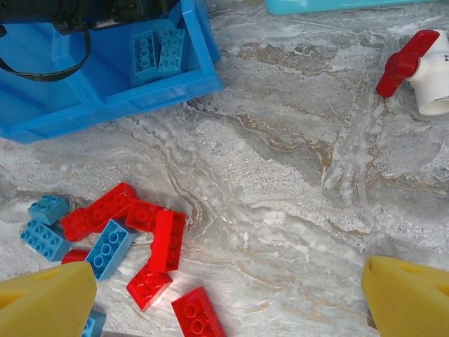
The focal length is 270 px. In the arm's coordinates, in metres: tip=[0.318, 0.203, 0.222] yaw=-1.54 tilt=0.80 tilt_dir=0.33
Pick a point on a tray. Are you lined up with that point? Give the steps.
Tray: pixel (106, 98)
Spot straight below the gripper: (287, 261)
Error right in the picture ≈ -0.192 m
Error up in the picture ≈ 0.192 m
Picture right, in the arm's axes = (cos(yaw), sin(yaw)) = (cos(-1.54), sin(-1.54)) = (0.031, -1.000)
Picture up, in the arm's axes = (-sin(yaw), cos(yaw)) = (1.000, 0.031)
Move = error right × picture right + error up × picture up = -0.192 × (0.031, -1.000) + 0.192 × (1.000, 0.031) = (0.186, 0.198) m
Target = tip + move = (0.318, 0.203) + (0.186, 0.198) = (0.504, 0.401) m
Distance to move = √(0.186² + 0.198²) = 0.272 m
Lined up (within 0.02 m)? 0.272 ≥ 0.02, so no
